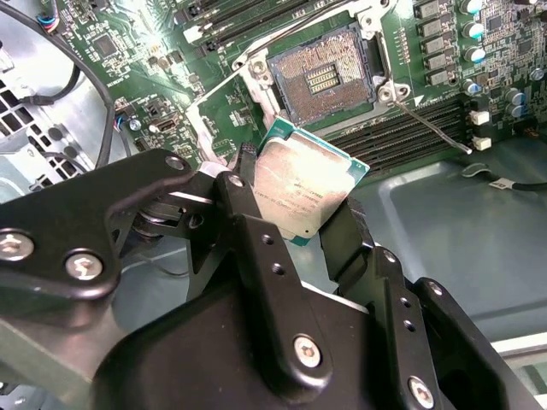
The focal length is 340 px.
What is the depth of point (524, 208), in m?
0.197
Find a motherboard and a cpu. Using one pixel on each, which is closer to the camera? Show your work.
Motherboard: at (128, 60), depth: about 21.8 cm
Cpu: at (303, 190), depth: about 14.5 cm
Compare the depths: 14.5 < 21.8
Answer: cpu
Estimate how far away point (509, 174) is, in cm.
22.0
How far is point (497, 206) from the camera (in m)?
0.206
